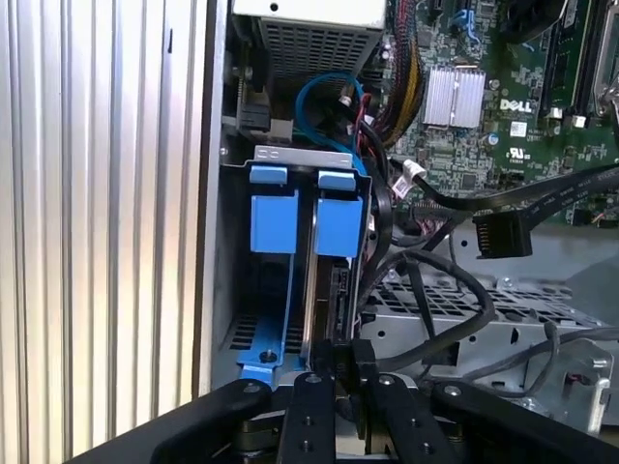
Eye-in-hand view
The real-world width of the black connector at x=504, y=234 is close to 1.5 centimeters.
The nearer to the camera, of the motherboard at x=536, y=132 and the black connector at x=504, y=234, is the black connector.
